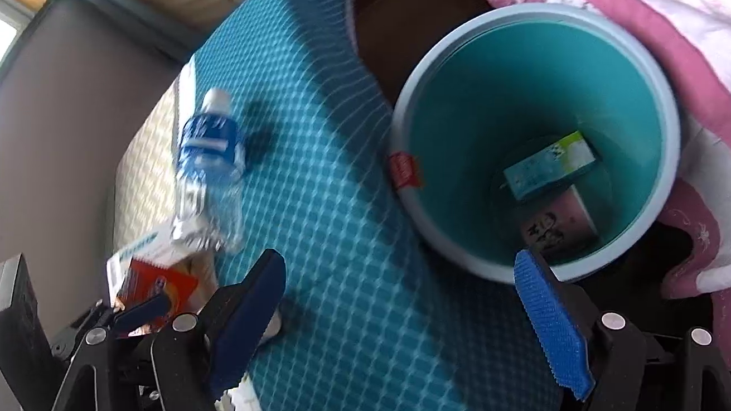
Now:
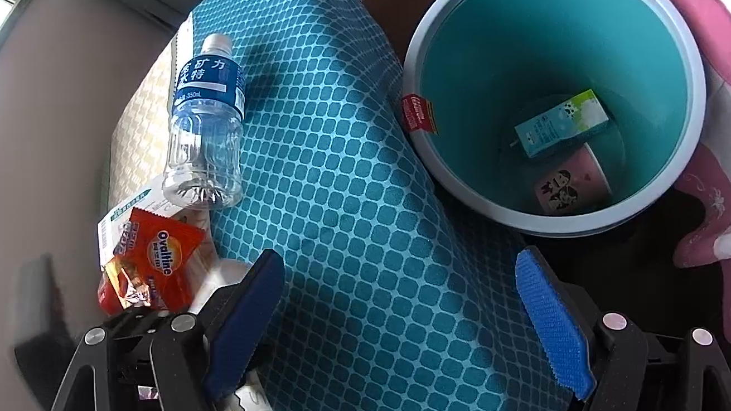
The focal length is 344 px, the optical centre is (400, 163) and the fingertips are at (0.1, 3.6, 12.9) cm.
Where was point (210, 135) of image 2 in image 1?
[214, 186]
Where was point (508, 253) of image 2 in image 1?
[489, 305]
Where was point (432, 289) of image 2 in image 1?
[412, 336]
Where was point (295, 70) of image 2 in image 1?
[290, 130]
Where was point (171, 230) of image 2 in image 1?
[170, 277]
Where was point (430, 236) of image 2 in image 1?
[411, 289]
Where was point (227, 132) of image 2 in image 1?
[230, 183]
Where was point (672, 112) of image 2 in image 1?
[652, 154]
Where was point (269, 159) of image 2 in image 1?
[268, 213]
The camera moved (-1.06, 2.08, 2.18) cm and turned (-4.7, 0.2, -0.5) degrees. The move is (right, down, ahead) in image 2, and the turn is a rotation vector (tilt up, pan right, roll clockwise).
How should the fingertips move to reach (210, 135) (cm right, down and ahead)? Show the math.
In image 1: (214, 186)
Lens distortion: too large to triangulate
Depth ≈ 23.1 cm
Right of the camera ≈ -14.3 cm
Down from the camera ≈ -2.1 cm
Offset = (right, down, depth) − fingertips = (-14.3, -2.1, 23.1) − (0.1, 3.6, 12.9) = (-14.4, -5.7, 10.2) cm
Would the fingertips close on that exact spot? no
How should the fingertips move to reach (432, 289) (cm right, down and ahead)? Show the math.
In image 1: (412, 336)
Lens distortion: significant, but it mostly cancels in the depth
Without the rotation = (412, 336) rotated by (4.7, -0.2, 0.5) degrees = (409, 302)
Shift in x = 409 − 432 = -23 px
Pixels from centre = 409 − 400 = 9 px
Depth = (focal length × move right − pixels from centre × move ahead) ÷ shift = (344 × (-1.06) − 9 × 2.18) ÷ (-23) = (-364.64 − 19.62) ÷ (-23) = -384.26 ÷ (-23) = 16.7 cm
Right of the camera ≈ 1.6 cm
Down from the camera ≈ 6.4 cm
Offset = (right, down, depth) − fingertips = (1.6, 6.4, 16.7) − (0.1, 3.6, 12.9) = (1.5, 2.8, 3.8) cm
Would the fingertips close on that exact spot? no
